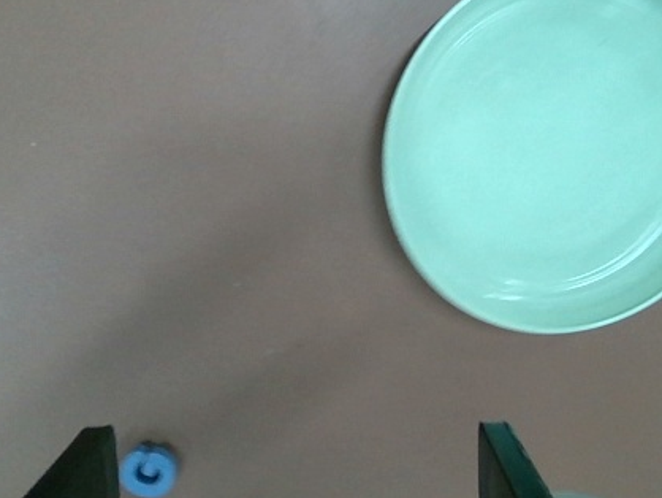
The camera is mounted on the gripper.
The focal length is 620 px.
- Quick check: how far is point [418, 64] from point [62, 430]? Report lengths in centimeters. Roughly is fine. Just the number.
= 29
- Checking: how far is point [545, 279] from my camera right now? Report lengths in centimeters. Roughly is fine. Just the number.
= 35
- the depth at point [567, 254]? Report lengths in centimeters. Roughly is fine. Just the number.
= 35
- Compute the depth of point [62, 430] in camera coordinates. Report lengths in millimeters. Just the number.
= 369
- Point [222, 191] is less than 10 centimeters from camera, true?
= no
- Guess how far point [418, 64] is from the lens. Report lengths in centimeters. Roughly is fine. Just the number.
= 30
